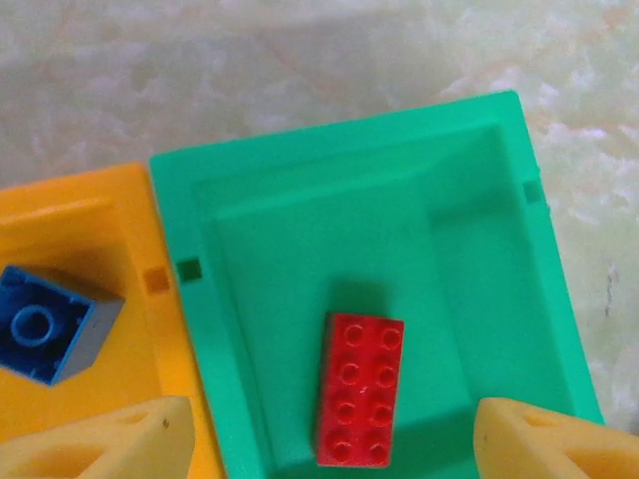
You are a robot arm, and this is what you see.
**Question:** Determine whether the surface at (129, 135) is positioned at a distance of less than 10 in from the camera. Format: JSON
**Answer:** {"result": true}

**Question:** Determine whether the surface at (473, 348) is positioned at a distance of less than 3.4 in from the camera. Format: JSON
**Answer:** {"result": false}

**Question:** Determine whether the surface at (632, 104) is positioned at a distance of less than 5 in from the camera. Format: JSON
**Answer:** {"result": false}

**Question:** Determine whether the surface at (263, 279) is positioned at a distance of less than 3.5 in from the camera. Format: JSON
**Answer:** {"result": false}

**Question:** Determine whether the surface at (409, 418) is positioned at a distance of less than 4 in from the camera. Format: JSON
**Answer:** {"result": false}

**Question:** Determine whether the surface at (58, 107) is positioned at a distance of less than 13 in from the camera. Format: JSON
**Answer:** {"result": true}

